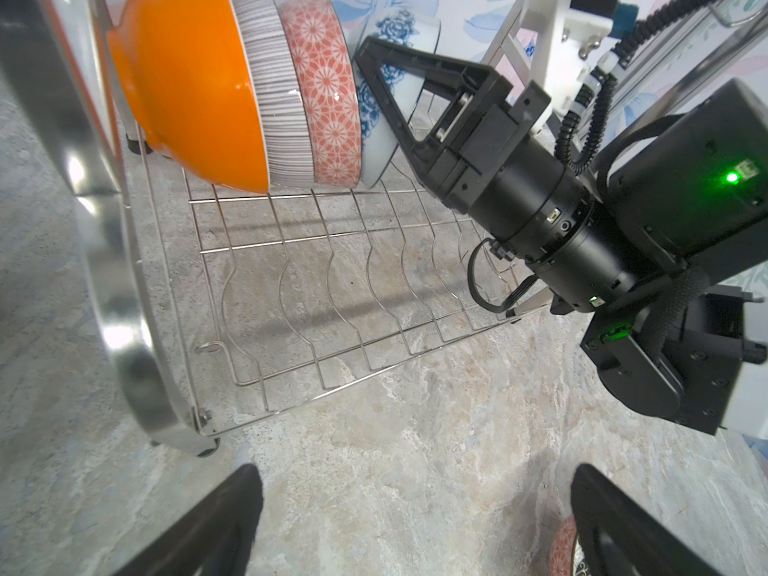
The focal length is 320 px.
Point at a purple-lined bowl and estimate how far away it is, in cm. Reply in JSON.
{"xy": [326, 100], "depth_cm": 19.0}
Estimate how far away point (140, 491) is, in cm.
18.8
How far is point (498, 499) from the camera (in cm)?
28.6
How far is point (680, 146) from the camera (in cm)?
14.7
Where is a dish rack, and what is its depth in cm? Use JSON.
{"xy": [122, 319], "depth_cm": 10.0}
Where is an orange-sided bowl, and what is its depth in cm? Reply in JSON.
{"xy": [191, 90], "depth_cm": 15.7}
